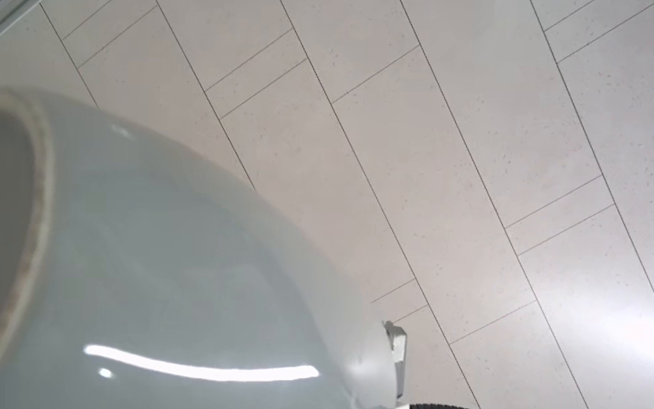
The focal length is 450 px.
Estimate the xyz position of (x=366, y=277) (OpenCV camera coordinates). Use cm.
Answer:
(4.8, 9.5, 62.6)

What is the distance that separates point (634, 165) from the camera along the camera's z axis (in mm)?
652

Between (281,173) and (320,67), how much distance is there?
129 mm

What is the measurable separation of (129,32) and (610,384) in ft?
2.511

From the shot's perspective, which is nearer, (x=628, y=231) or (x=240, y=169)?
(x=240, y=169)

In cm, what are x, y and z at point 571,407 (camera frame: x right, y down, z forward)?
(32.6, 26.2, 65.2)

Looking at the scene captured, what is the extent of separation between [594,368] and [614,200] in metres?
0.204

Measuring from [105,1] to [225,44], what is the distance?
163mm

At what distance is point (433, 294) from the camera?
2.081ft

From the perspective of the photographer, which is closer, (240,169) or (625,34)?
(240,169)

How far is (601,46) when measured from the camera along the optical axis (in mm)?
646

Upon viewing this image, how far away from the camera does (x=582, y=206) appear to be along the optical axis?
64.9 cm

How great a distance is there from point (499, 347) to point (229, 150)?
1.441ft

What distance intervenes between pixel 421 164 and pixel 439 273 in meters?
0.135

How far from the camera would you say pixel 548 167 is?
644mm

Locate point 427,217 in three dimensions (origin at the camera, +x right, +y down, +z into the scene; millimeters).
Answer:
(124, 23, 632)

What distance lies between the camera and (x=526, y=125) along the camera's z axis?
641 mm

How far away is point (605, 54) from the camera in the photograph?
25.46 inches

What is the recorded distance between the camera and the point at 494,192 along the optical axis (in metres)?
0.639

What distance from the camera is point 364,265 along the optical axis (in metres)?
0.625
